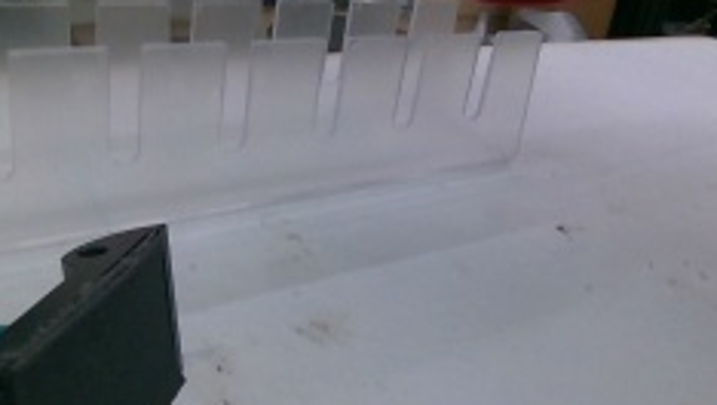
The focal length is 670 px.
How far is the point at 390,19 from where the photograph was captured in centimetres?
27.0

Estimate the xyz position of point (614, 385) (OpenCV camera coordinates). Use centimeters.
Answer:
(7.9, 5.6, 19.8)

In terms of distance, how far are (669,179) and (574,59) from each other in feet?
0.754

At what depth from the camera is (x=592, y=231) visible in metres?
0.286

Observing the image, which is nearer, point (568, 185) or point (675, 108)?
point (568, 185)

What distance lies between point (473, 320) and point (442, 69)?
12.0 centimetres

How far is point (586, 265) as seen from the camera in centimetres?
25.9

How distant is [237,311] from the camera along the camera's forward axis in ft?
0.699

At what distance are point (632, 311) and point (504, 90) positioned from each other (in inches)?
4.94

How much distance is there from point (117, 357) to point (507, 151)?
0.283 metres

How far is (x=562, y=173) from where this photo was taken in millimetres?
338

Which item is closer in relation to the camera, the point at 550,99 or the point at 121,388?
the point at 121,388

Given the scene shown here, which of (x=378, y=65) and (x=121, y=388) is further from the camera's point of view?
(x=378, y=65)

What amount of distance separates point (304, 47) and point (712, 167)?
25.1 cm

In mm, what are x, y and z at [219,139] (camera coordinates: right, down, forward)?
(-52, -23, 253)

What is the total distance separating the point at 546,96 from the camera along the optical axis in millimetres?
448

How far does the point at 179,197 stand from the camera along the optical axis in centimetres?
25.6

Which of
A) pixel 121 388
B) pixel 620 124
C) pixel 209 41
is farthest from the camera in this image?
pixel 620 124

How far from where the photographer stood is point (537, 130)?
1.278 feet

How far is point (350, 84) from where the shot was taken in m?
0.270

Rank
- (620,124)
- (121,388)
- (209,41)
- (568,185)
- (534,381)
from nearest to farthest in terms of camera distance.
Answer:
(121,388)
(534,381)
(209,41)
(568,185)
(620,124)

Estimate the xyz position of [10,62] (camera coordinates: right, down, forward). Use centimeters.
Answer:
(-10.4, -4.2, 20.6)

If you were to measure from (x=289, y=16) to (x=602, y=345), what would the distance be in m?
0.164
